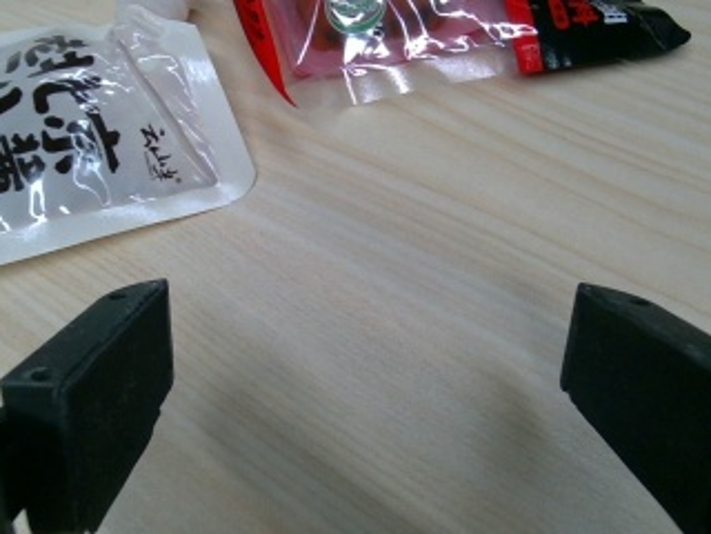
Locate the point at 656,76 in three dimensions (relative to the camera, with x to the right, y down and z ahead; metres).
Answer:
(0.099, -0.063, 0.166)

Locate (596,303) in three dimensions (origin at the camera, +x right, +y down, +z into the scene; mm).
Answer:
(40, 6, 83)

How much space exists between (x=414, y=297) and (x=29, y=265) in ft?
0.330

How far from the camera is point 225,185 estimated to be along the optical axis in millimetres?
135

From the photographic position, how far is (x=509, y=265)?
0.129m

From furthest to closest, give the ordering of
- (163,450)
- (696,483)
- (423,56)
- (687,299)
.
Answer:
(423,56)
(687,299)
(163,450)
(696,483)

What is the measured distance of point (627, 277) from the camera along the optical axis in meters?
0.129

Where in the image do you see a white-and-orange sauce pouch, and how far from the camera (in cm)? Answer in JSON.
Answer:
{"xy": [5, 156], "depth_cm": 11.9}

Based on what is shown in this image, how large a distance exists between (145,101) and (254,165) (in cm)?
3.6

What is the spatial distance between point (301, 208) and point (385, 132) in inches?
1.48

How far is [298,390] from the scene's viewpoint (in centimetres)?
11.0

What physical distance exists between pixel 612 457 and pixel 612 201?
0.229ft

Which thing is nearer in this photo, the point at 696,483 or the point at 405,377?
the point at 696,483

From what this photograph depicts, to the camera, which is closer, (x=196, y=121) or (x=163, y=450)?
(x=163, y=450)

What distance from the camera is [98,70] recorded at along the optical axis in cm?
13.3

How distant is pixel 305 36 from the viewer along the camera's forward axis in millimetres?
155

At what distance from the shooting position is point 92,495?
0.062m

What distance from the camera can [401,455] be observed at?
105 millimetres
